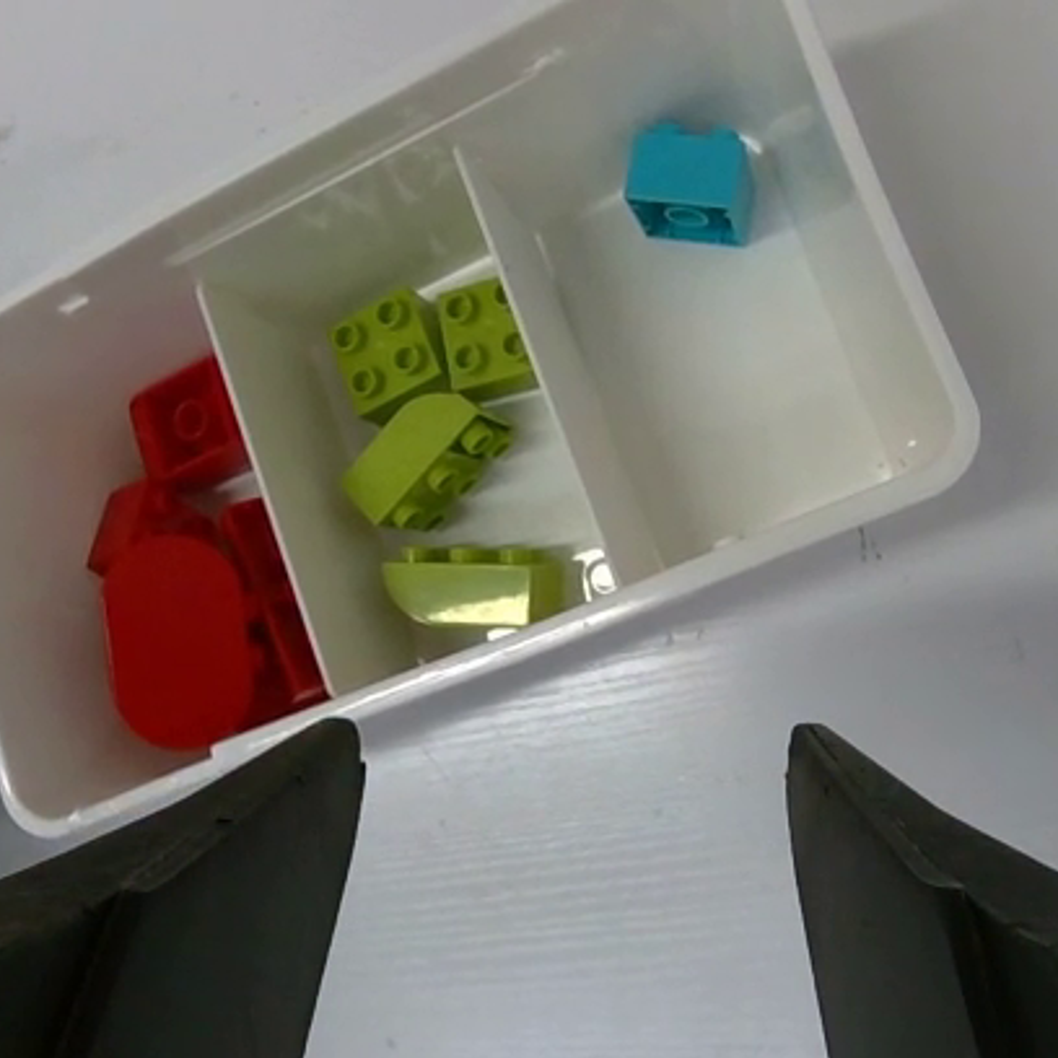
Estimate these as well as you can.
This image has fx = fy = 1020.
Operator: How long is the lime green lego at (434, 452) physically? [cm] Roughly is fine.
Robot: Approx. 5 centimeters
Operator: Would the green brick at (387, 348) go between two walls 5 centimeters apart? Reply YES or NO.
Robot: YES
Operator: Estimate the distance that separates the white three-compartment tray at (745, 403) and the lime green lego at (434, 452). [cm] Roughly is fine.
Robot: Approx. 10 centimeters
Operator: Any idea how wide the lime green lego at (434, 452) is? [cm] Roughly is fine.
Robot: Approx. 3 centimeters
